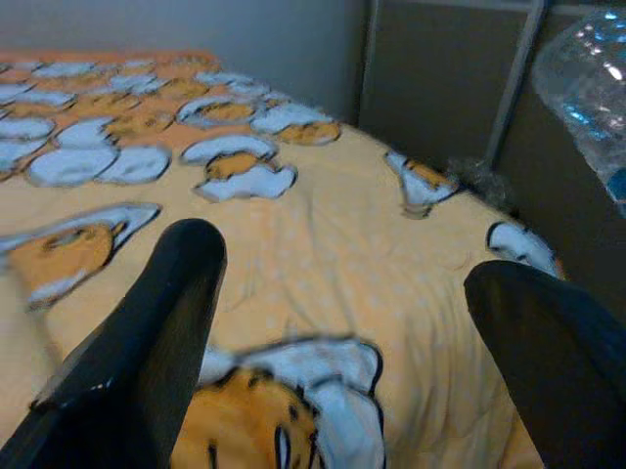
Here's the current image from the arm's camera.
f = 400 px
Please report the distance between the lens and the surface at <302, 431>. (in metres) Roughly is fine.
0.28
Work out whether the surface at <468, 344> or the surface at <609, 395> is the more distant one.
surface at <468, 344>
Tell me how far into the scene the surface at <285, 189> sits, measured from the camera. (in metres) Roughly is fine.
0.50
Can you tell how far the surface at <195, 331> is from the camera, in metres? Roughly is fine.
0.08
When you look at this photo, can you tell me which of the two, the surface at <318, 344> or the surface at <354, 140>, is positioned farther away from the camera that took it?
surface at <354, 140>
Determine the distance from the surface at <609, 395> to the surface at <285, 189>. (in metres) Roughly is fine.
0.45
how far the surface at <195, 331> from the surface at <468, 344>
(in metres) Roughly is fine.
0.34
